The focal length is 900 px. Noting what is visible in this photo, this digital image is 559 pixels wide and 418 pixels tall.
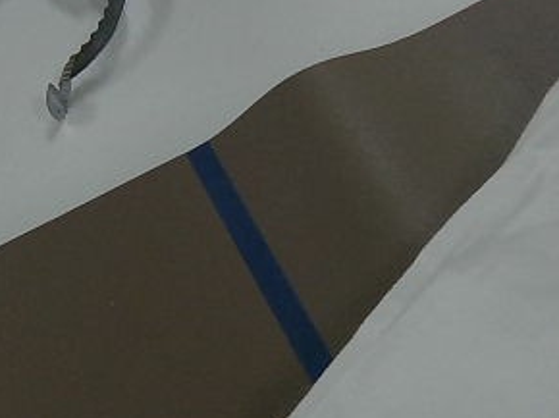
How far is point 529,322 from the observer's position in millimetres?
288

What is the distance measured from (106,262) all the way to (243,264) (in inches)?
2.08

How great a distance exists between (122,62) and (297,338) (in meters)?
0.285

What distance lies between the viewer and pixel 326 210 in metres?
0.325

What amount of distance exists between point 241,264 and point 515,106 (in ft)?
0.386

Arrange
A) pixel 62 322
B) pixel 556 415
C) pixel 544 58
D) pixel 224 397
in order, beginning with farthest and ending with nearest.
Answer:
1. pixel 544 58
2. pixel 62 322
3. pixel 224 397
4. pixel 556 415

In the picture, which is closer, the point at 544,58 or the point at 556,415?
the point at 556,415

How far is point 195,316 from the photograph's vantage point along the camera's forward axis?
31.3 cm

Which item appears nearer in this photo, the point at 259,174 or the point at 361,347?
the point at 361,347

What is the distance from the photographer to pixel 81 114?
1.701 feet

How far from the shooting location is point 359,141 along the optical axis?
1.110ft

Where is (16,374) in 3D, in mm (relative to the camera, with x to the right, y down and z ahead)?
(-93, 59, 315)

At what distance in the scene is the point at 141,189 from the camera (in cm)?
34.8

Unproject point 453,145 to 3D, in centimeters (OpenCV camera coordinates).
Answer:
(6.4, -2.3, 33.1)

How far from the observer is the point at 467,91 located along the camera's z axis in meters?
0.343

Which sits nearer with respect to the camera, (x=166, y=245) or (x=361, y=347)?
(x=361, y=347)

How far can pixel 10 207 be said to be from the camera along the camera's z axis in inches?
19.32

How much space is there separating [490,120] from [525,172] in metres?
0.027

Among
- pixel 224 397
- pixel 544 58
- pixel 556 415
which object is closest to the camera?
pixel 556 415

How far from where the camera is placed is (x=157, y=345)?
0.310 m

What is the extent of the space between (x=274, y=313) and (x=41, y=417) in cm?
8.7

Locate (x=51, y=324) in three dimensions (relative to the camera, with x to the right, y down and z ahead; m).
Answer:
(-0.083, 0.042, 0.323)

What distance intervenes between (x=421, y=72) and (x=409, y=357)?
0.394 feet
